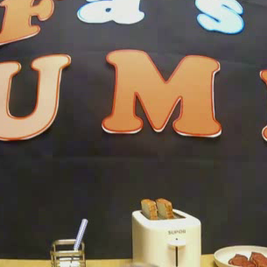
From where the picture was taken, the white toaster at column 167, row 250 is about 0.48 metres away.
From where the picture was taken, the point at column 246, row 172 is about 0.82 metres away.
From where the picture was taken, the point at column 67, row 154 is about 0.79 metres away.
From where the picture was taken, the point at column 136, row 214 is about 0.63 metres away.
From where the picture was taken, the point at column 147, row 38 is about 0.89 metres away.
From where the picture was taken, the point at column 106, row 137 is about 0.80 metres away.
